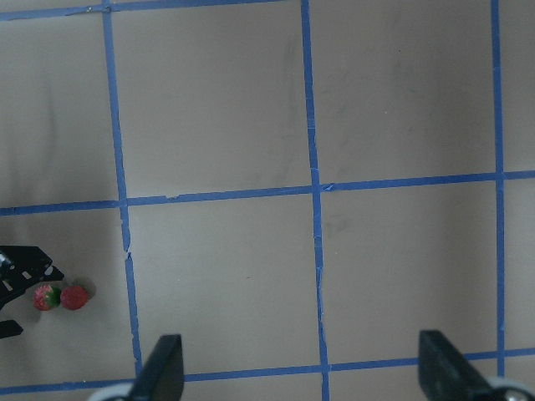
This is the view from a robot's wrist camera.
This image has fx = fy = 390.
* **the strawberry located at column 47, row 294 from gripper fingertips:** 42 centimetres.
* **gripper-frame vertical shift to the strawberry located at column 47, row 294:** Down: 9 centimetres.
